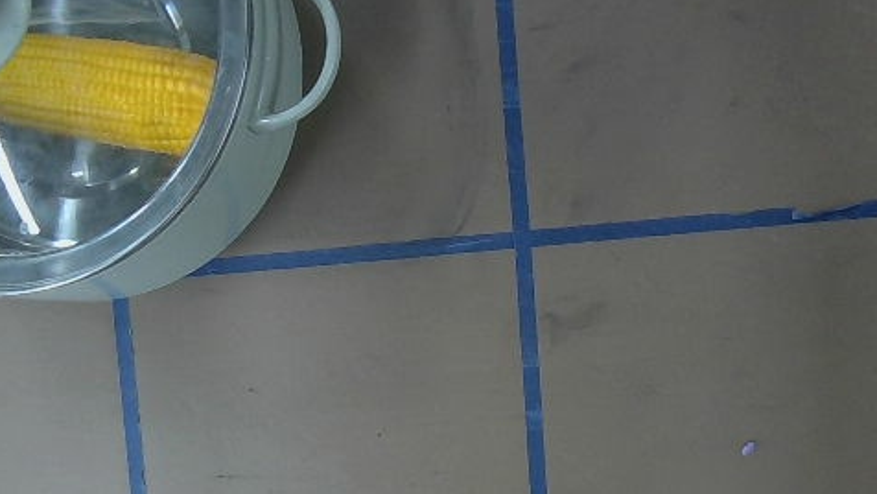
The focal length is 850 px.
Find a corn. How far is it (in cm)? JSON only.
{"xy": [131, 96], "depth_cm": 41.3}
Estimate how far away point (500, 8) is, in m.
0.48
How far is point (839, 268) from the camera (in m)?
0.48
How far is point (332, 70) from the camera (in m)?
0.38
